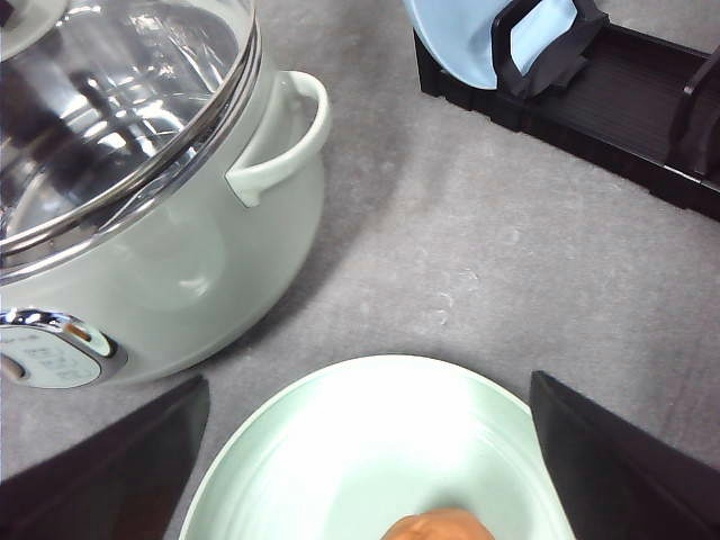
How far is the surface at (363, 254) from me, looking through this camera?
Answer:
It's roughly 34.5 cm from the lens.
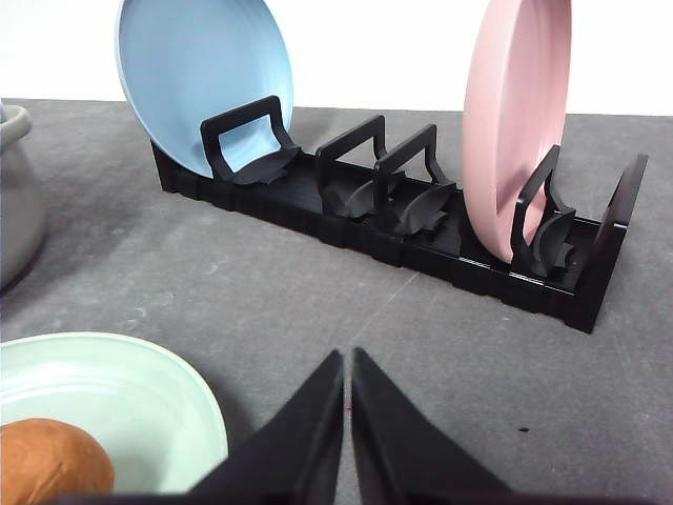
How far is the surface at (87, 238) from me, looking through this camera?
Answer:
It's roughly 40.4 cm from the lens.
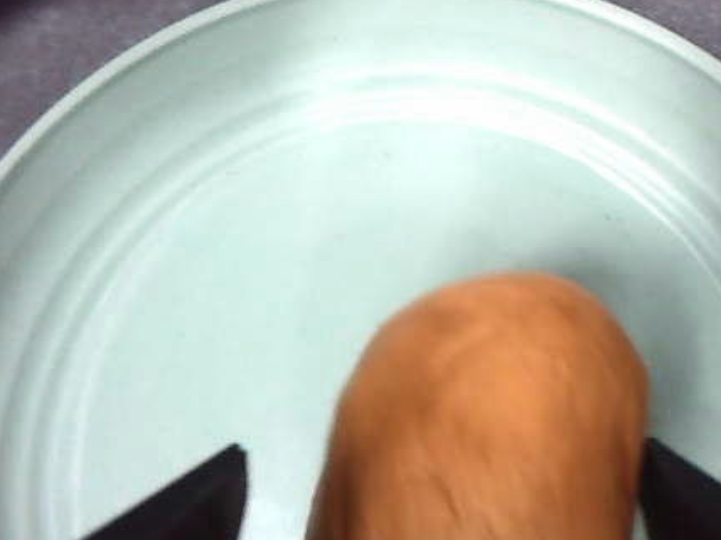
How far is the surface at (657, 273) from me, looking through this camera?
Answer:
It's roughly 15.2 cm from the lens.
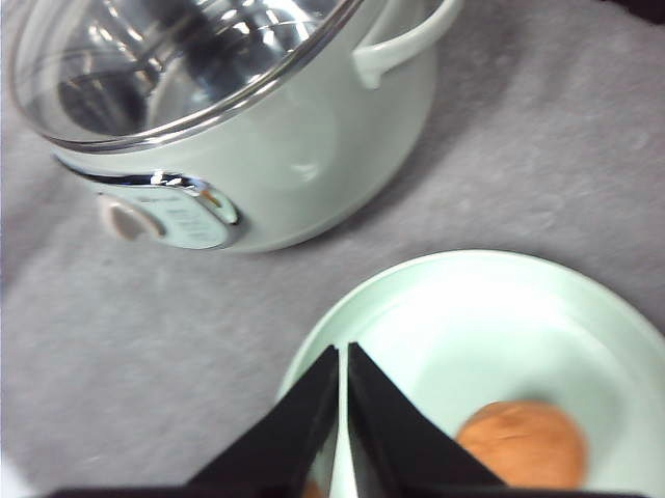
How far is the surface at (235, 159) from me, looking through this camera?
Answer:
It's roughly 22.7 cm from the lens.
